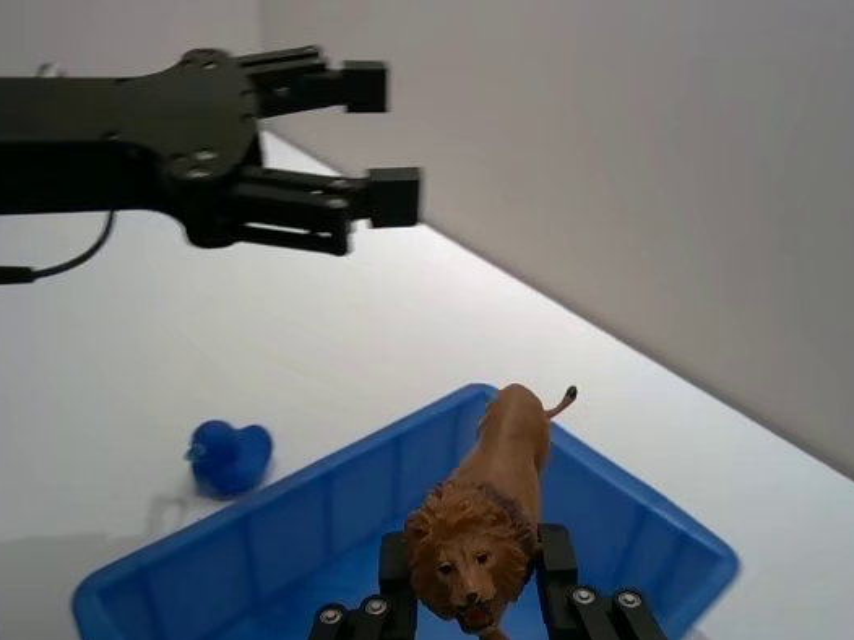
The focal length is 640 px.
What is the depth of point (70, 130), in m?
0.194
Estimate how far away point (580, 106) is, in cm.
55.3
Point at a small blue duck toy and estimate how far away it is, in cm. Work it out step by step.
Pixel: (229, 458)
Edge pixels: (186, 454), (268, 466)
Span in the image = sqrt((268 - 186)^2 + (466 - 454)^2) = 83 px
True span: about 4.8 cm
Distance from the camera = focal length * true span / span in the image = 640 * 4.8 / 83 = 37.0 cm
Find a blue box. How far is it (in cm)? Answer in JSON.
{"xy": [194, 624], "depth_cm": 29.7}
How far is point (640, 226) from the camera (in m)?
0.544
